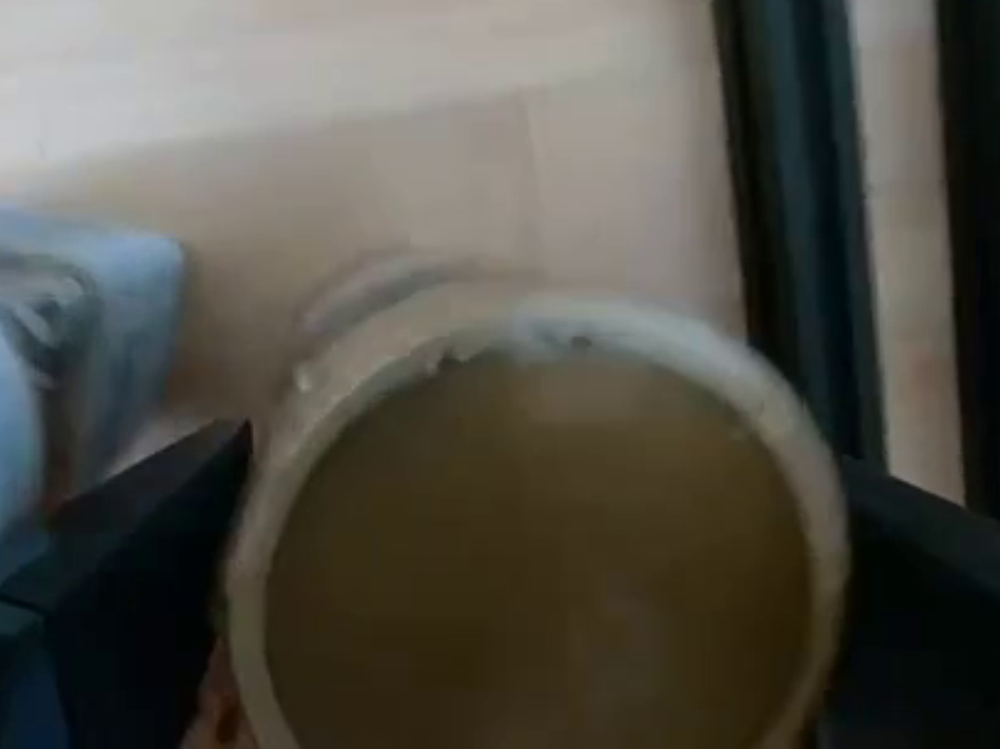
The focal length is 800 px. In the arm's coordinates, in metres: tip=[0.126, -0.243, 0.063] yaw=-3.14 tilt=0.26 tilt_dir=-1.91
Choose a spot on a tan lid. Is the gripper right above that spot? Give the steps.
Tan lid: pixel (546, 529)
Going straight down, the gripper lands at: (493, 444)
Gap right in the image: about -0.001 m
Gap up in the image: about 0.000 m
Image right, in the arm's axes = (cos(yaw), sin(yaw)) = (cos(-3.14), sin(-3.14)) = (-1.000, -0.002)
Image up, in the arm's axes = (-sin(yaw), cos(yaw)) = (0.002, -1.000)
Move = gap right * image right + gap up * image up = -0.001 * (-1.000, -0.002) + 0.000 * (0.002, -1.000) = (0.001, 0.000) m
New position = tip + move = (0.126, -0.243) + (0.001, 0.000) = (0.127, -0.243) m
Length of the move = sqrt(0.001^2 + 0.000^2) = 0.001 m
Lined up (within 0.02 m)? 0.001 < 0.02, so yes
